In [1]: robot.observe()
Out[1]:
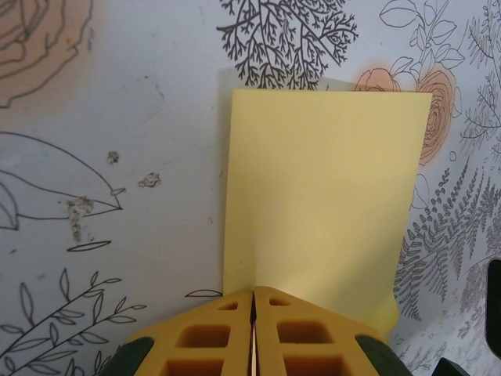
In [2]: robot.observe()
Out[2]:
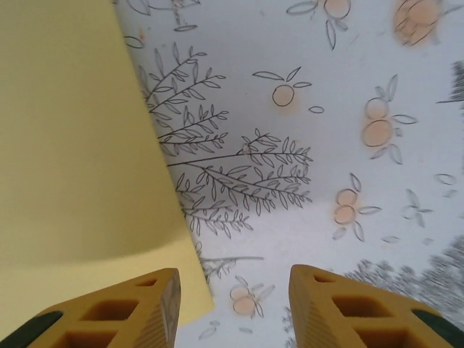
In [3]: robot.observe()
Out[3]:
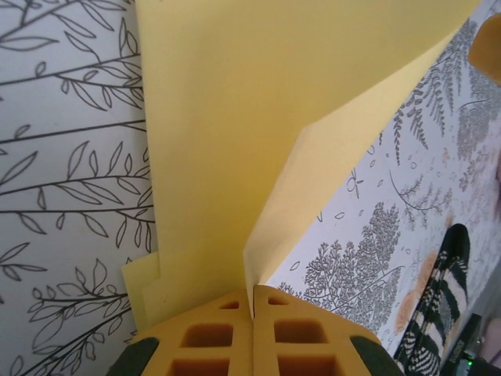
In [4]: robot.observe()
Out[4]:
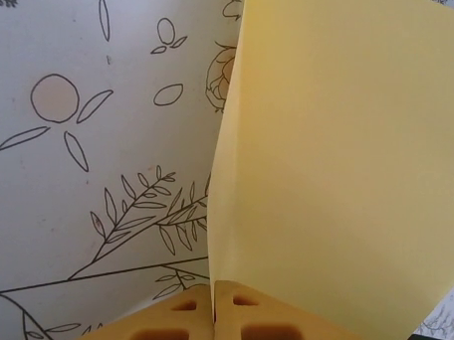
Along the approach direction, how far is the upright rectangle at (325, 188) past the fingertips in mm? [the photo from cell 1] About 19 mm.
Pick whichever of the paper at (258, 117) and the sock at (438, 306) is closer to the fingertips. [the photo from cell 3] The paper.
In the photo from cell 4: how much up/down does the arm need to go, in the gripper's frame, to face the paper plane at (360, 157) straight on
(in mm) 28 mm up.
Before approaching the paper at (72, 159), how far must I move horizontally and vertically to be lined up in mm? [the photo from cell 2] 60 mm to the left / 32 mm up.
